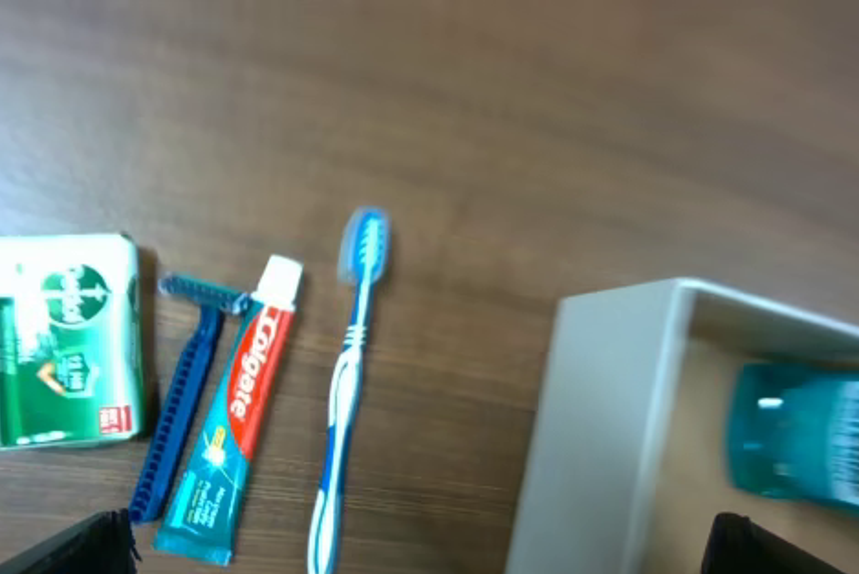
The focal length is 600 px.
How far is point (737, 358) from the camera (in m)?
0.356
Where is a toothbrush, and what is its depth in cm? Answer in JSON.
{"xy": [367, 231], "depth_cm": 28.7}
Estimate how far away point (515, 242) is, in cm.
32.8
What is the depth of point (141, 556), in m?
0.276
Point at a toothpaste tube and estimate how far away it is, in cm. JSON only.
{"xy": [195, 534], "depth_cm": 27.4}
